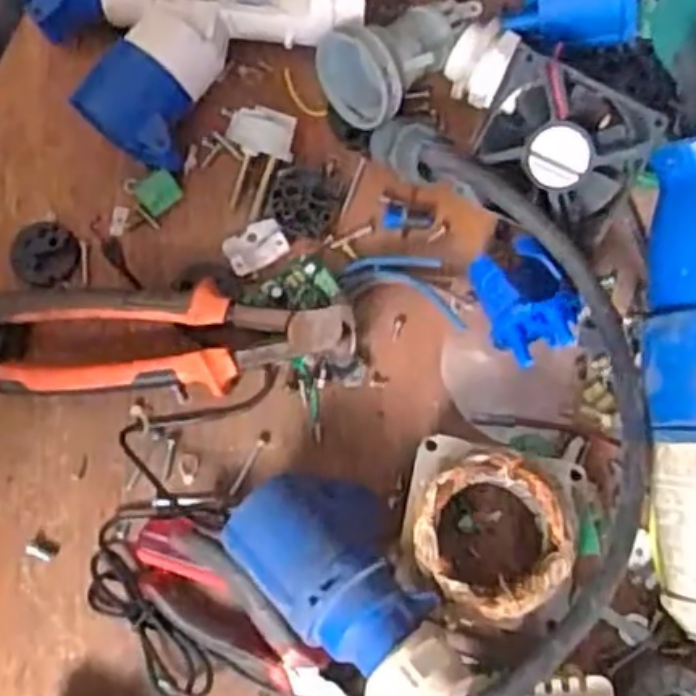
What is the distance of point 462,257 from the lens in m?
0.486

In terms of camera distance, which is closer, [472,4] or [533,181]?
[533,181]

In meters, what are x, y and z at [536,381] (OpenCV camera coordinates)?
(0.099, 0.018, 0.467)

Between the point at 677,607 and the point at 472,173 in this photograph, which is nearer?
the point at 677,607

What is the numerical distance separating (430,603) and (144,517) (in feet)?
0.532

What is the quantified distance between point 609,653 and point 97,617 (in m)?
0.260

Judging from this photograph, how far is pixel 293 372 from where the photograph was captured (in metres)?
0.474

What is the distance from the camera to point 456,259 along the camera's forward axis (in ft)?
1.592

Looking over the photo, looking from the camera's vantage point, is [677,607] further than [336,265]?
No

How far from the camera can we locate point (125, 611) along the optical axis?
18.00 inches

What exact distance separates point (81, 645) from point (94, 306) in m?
0.173

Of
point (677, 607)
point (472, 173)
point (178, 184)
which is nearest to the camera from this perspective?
point (677, 607)

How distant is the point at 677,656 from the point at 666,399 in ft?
0.421

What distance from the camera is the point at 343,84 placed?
481 millimetres

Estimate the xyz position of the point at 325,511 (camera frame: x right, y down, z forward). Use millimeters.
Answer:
(-10, 75, 415)

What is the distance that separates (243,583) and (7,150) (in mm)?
280

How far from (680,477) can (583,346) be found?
0.315 ft

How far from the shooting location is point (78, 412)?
480 mm

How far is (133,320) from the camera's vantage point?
47.9 cm

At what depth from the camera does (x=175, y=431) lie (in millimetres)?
476

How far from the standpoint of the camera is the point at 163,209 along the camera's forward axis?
1.631 ft

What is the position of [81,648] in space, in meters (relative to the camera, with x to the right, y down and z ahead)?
(-0.136, 0.153, 0.463)

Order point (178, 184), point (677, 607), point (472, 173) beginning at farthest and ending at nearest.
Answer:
1. point (178, 184)
2. point (472, 173)
3. point (677, 607)
